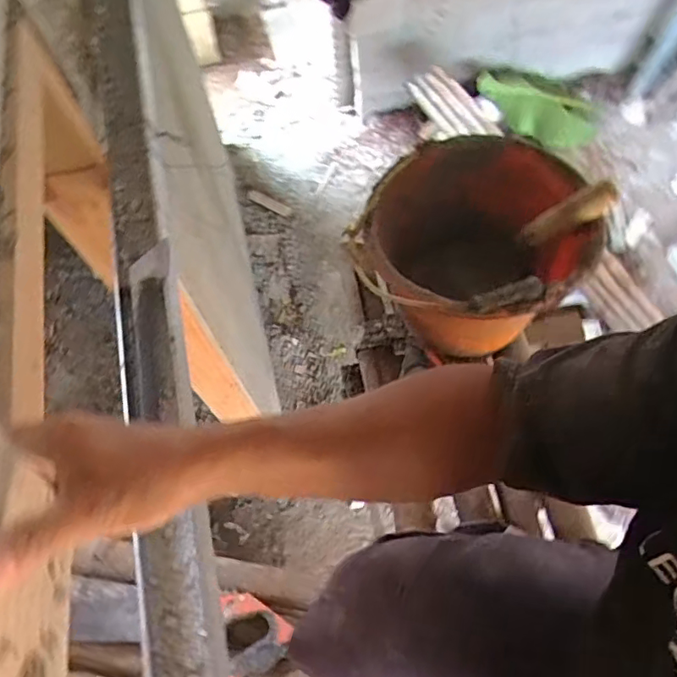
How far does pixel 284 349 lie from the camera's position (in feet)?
8.758

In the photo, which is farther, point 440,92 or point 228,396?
point 440,92

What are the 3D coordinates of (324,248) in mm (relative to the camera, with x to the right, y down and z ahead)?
(-72, -466, 2898)

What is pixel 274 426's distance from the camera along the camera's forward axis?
1.059 feet

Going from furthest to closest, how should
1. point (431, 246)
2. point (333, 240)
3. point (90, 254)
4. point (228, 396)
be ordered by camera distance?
point (333, 240) → point (228, 396) → point (90, 254) → point (431, 246)

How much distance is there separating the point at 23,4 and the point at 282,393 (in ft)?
6.721

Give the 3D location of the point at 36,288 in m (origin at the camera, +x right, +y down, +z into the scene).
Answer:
(-0.268, -0.044, 0.497)

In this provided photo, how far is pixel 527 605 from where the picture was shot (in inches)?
14.91

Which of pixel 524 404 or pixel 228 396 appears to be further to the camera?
pixel 228 396

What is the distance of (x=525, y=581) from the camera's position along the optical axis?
15.42 inches

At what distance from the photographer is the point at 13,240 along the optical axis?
0.488 metres

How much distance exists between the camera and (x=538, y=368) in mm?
333

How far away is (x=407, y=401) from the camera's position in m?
0.345

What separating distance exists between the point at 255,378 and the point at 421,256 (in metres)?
1.785

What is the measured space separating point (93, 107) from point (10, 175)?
1.165 feet

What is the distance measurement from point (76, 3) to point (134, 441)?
0.881 m

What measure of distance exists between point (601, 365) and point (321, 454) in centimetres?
16.8

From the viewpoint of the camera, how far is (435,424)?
1.122 feet

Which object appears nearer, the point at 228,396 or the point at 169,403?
the point at 169,403

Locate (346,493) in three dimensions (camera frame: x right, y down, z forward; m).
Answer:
(0.005, 0.098, 0.353)

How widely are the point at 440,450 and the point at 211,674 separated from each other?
0.372 m

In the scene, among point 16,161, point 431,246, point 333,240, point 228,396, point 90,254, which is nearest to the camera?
point 16,161

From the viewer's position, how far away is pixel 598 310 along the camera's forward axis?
2343 millimetres
